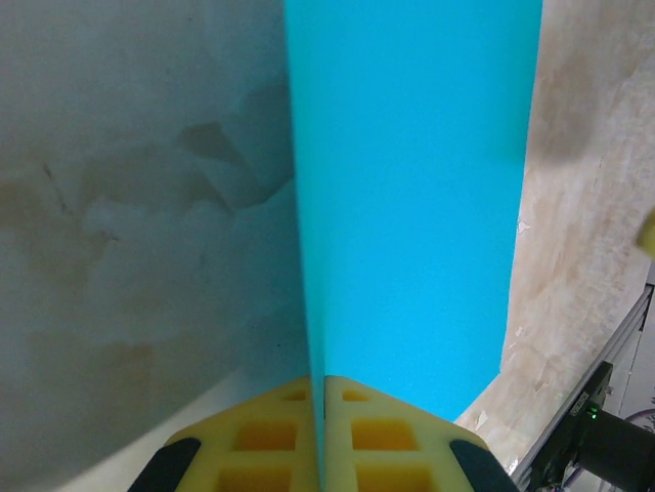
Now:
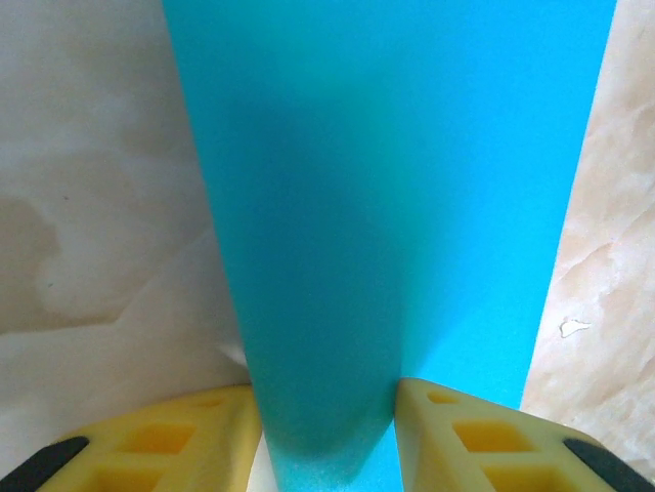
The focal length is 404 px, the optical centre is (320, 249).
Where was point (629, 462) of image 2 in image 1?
[552, 357]
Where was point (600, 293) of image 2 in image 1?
[532, 202]
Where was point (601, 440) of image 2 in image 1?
[538, 331]
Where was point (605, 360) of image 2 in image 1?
[537, 258]
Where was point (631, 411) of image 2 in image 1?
[551, 307]
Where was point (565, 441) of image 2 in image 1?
on the gripper
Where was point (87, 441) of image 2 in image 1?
on the gripper
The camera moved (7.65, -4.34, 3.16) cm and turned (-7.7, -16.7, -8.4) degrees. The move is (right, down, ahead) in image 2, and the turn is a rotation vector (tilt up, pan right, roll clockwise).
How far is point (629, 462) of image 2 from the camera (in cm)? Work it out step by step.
In image 1: (552, 357)
Lens distortion: small
With the camera's turn undone = (552, 357) rotated by (7.7, 16.7, 8.4) degrees = (712, 368)
Disparity in y = 368 − 462 = -94 px
Pixels from centre = 368 − 249 = 119 px
Depth = (focal length × move down − pixels from centre × move ahead) ÷ disparity = (404 × (-4.34) − 119 × 3.16) ÷ (-94) = (-1753.36 − 376.04) ÷ (-94) = -2129.4 ÷ (-94) = 22.7 cm
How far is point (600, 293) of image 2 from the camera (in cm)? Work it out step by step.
In image 1: (532, 202)
Lens distortion: small
With the camera's turn undone = (532, 202) rotated by (7.7, 16.7, 8.4) degrees = (734, 178)
Disparity in x = 734 − 600 = 134 px
Pixels from centre = 734 − 320 = 414 px
Depth = (focal length × move right − pixels from centre × move ahead) ÷ disparity = (404 × 7.65 − 414 × 3.16) ÷ 134 = (3090.6 − 1308.24) ÷ 134 = 1782.36 ÷ 134 = 13.3 cm
